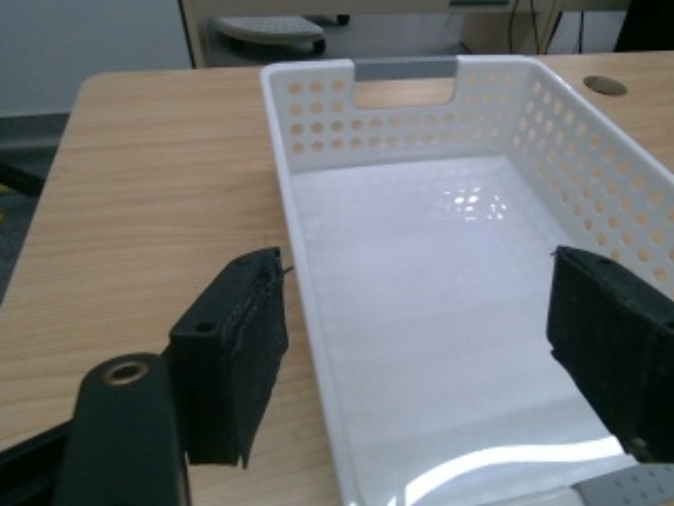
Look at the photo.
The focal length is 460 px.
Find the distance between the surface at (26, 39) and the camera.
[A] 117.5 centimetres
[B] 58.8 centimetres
A
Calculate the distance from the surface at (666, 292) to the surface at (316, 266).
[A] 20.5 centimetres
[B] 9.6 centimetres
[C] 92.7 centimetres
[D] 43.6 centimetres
A
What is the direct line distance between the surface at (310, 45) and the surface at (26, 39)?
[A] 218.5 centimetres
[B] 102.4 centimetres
B
